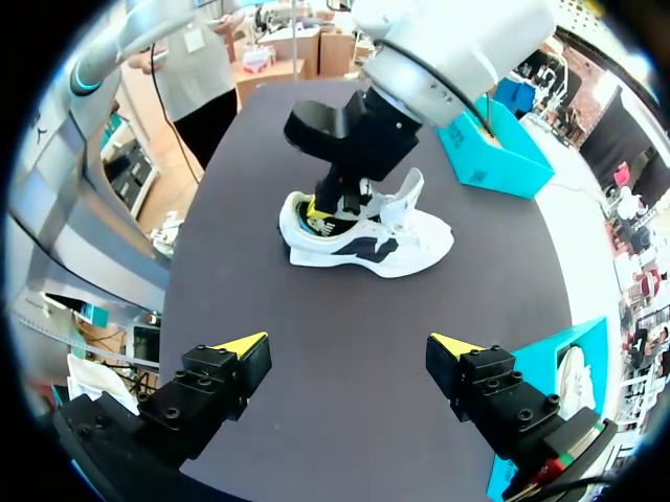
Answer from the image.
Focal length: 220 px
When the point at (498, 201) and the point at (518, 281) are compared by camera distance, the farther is the point at (498, 201).
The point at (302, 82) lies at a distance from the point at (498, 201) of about 84.2 cm.
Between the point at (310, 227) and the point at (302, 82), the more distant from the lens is the point at (302, 82).
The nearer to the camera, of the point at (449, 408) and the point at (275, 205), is the point at (449, 408).
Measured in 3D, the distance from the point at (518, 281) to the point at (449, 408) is 31.0 cm.
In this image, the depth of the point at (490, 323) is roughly 34.6 cm.
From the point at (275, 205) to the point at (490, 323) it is 48.0 cm.
